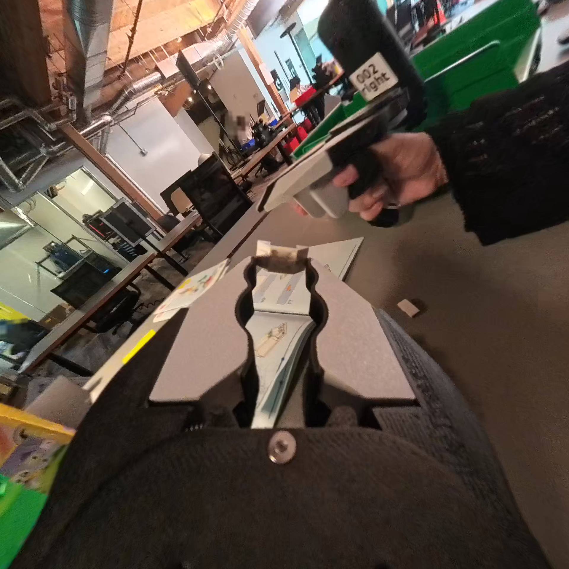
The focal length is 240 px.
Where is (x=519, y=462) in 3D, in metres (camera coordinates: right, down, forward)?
(0.109, 0.083, 0.111)

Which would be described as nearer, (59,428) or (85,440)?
(85,440)

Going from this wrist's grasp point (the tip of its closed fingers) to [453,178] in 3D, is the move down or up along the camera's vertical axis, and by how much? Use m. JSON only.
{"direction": "up", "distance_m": 0.075}

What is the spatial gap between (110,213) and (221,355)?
2217mm

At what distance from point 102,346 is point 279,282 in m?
4.436

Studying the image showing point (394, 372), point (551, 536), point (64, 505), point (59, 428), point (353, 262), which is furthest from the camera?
point (59, 428)

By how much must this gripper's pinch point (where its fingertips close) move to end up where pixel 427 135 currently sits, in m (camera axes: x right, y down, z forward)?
(0.128, -0.117, 0.061)

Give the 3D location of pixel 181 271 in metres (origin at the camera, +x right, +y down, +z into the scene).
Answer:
(-0.989, -0.124, 2.293)

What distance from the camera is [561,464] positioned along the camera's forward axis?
0.342 ft

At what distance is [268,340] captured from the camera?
23.6 centimetres

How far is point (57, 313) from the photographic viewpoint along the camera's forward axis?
4582 mm

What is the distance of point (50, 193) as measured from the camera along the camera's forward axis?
4796mm

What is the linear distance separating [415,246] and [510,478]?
188 millimetres

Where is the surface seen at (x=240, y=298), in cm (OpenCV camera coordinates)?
(-1.8, 0.6, 10.0)

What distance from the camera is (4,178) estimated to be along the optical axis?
3.599 metres

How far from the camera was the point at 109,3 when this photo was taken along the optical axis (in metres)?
2.421

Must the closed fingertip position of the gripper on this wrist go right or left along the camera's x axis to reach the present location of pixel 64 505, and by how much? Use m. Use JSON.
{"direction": "left", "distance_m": 0.042}

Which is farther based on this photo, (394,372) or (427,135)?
(427,135)

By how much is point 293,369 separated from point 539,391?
15.3 cm

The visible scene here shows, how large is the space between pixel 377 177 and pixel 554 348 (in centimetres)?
16.3

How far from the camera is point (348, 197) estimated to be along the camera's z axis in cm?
22.1

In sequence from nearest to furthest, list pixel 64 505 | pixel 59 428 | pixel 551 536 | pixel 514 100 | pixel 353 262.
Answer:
pixel 64 505, pixel 551 536, pixel 514 100, pixel 353 262, pixel 59 428

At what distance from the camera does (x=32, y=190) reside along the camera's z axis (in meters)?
4.267

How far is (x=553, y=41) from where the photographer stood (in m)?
0.589

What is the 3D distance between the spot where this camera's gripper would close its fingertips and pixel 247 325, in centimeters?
14.3

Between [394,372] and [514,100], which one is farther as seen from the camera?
[514,100]

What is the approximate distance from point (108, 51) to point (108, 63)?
0.227 m
